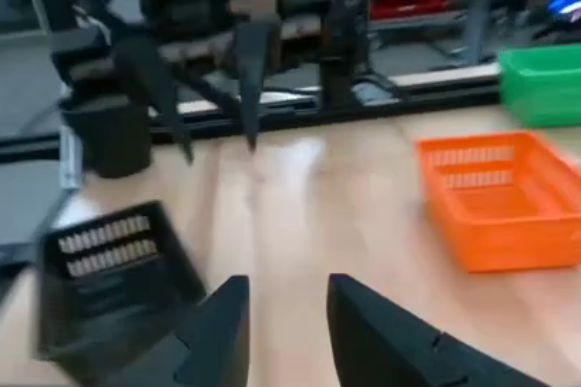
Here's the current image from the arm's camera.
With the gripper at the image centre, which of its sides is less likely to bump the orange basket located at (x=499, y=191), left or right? left
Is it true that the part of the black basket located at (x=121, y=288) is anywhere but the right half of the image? yes
